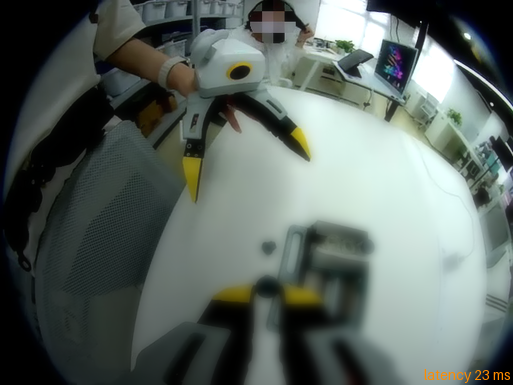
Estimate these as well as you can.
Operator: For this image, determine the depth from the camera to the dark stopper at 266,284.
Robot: 11.6 centimetres
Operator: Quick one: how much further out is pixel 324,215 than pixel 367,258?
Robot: 7.9 centimetres
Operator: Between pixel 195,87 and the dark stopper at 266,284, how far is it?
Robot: 24.0 centimetres
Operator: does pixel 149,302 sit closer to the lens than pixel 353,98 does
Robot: yes
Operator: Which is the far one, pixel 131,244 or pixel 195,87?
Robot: pixel 131,244
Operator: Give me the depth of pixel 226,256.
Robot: 21.7 centimetres
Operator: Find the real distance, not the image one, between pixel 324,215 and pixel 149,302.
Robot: 29.8 centimetres
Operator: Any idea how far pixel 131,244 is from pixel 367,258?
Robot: 34.3 centimetres
